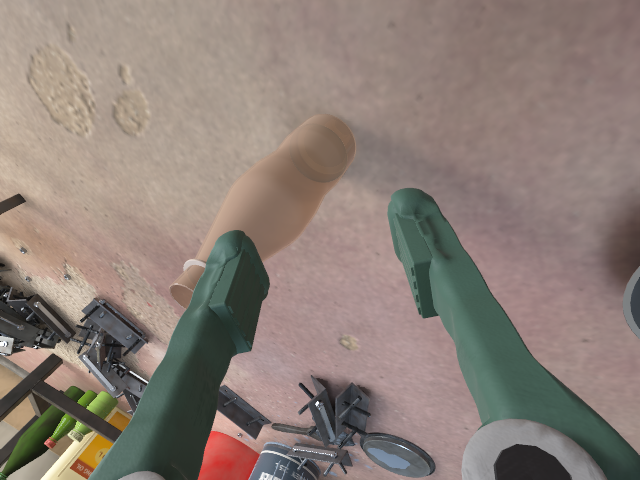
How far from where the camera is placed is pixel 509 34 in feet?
0.83

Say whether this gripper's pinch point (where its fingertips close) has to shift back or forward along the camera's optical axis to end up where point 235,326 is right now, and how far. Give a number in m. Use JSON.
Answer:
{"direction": "back", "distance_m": 0.028}

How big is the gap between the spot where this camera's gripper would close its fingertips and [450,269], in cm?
5.6

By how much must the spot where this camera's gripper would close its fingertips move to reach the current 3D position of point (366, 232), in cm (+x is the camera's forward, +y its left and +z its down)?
(26.8, -5.1, -1.1)

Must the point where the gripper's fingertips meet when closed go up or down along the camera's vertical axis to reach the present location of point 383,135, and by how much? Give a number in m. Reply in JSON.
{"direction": "up", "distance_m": 0.100}

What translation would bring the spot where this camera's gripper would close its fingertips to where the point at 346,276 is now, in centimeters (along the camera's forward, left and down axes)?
(32.2, -3.3, 4.5)

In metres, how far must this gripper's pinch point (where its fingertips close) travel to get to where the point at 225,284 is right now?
0.04

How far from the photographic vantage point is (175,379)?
8.4 centimetres

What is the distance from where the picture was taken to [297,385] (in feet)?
2.25

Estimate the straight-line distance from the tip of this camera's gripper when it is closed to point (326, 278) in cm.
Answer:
34.2

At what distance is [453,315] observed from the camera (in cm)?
8.1

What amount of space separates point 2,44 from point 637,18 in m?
0.64

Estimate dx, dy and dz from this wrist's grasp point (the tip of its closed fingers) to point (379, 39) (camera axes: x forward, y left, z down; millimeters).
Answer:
(148, -46, -164)

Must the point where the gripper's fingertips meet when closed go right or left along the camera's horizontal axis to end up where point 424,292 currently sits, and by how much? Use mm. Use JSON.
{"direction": "right", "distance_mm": 28}

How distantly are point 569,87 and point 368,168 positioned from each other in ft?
0.56

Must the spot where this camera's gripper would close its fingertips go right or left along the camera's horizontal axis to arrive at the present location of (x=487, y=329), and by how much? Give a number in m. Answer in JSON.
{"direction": "right", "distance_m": 0.032}

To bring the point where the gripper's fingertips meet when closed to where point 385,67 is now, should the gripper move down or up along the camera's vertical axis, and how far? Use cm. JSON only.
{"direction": "up", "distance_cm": 14.6}

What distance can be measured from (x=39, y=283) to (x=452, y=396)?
957 millimetres

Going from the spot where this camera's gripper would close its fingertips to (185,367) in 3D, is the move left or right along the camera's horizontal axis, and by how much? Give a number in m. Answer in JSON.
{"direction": "left", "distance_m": 0.035}

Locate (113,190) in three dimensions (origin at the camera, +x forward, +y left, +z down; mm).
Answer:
(532, 312, -75)
